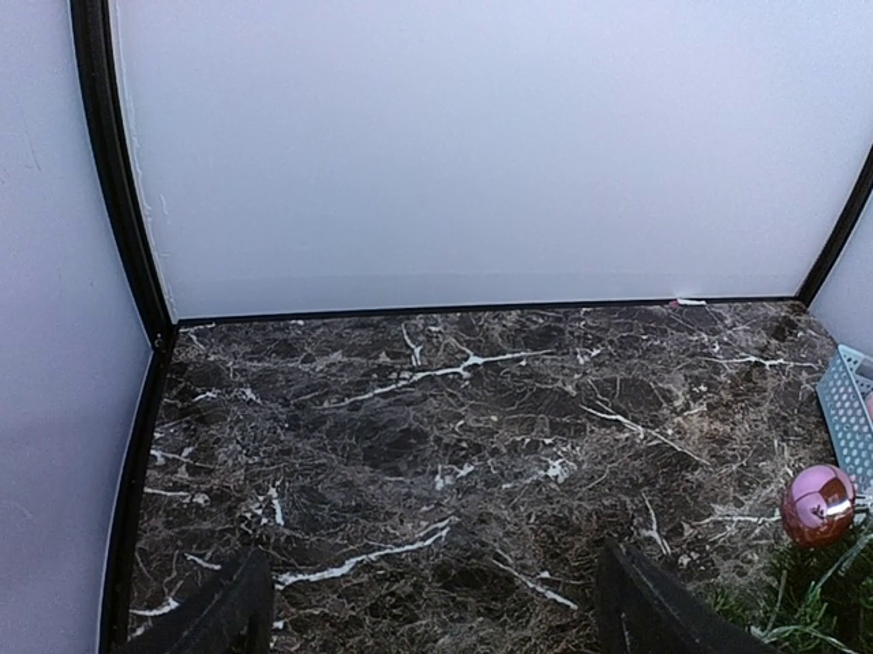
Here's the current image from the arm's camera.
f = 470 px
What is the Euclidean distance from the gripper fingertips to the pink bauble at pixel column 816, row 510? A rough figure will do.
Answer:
22 cm
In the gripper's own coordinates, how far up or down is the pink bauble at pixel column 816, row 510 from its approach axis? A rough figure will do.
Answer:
down: 7 cm
